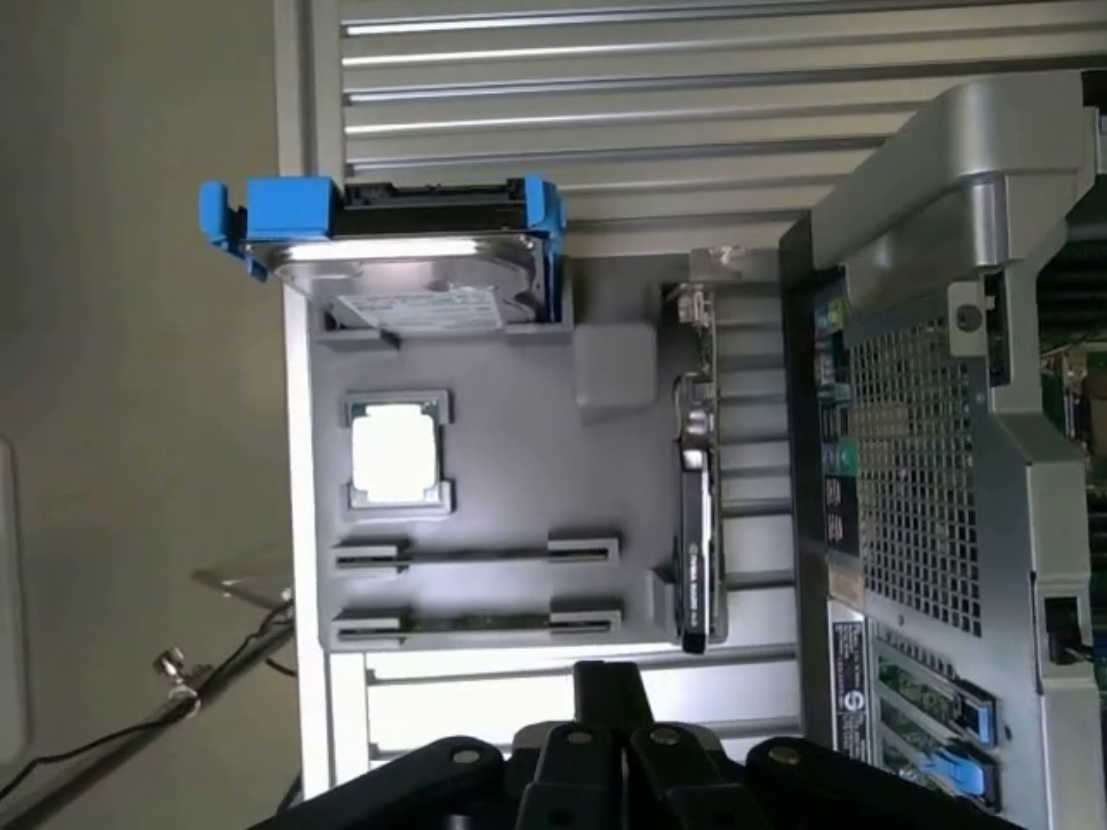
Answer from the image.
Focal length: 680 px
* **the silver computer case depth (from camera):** 22.7 cm
